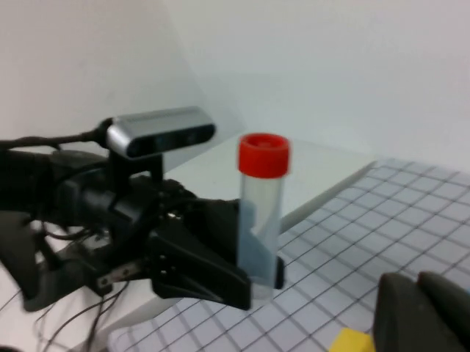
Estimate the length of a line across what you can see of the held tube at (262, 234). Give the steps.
True size ≈ 9.8 cm
Endpoints: (262, 297), (264, 133)
Size in the image = sqrt((264 - 262)^2 + (297 - 133)^2) = 164 px
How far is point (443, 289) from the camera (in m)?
0.10
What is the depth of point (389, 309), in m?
0.10
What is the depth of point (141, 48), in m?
1.33
